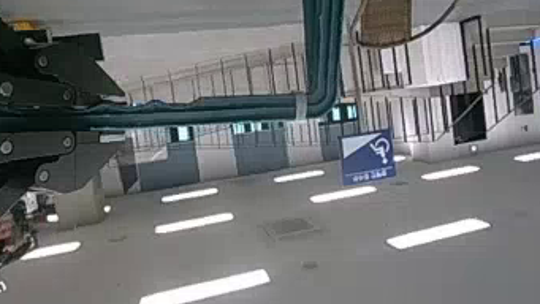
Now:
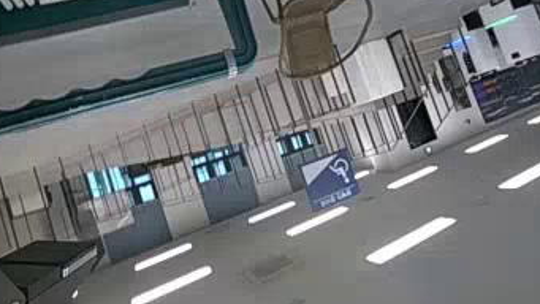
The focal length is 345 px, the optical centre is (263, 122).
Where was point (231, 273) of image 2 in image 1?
[252, 224]
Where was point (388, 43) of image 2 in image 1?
[461, 28]
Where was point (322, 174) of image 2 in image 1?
[361, 150]
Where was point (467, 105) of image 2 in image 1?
[530, 111]
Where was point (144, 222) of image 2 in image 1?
[177, 160]
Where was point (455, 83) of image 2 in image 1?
[523, 84]
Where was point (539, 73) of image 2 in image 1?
out of view
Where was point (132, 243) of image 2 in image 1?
[163, 176]
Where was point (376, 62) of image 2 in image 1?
[442, 46]
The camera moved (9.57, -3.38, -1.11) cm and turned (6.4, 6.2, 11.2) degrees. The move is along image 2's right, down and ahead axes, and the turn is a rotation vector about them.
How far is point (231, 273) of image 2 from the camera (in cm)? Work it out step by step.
Same point in image 1: (252, 224)
Lens distortion: small
Corrected for the turn = (252, 224) rotated by (-6.4, -6.2, -11.2) degrees = (238, 272)
Disparity in x = 238 − 231 = 7 px, too small to triangulate
Depth by eye ≈ 485.2 cm
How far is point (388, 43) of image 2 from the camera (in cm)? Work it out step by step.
Same point in image 1: (461, 28)
Lens distortion: small
Corrected for the turn = (461, 28) rotated by (-6.4, -6.2, -11.2) degrees = (393, 42)
Disparity in x = 393 − 388 = 5 px, too small to triangulate
Depth by eye ≈ 572.5 cm
